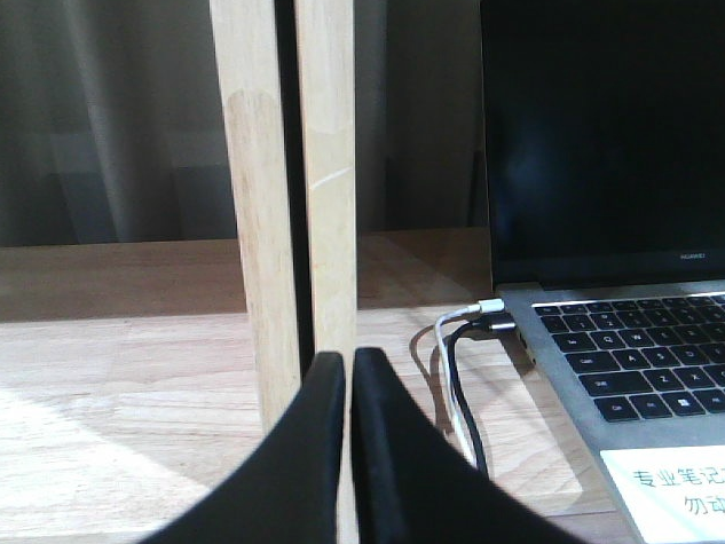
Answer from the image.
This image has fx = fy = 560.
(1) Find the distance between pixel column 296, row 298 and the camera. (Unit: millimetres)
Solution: approx. 217 mm
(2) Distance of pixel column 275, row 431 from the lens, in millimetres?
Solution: approx. 86 mm
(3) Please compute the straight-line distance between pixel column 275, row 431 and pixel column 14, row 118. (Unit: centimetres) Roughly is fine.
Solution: approx. 62 cm
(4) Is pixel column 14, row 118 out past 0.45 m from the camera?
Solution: yes
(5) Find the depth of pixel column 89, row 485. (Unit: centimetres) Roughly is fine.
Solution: approx. 29 cm
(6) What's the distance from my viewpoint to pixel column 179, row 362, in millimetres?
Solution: approx. 371 mm
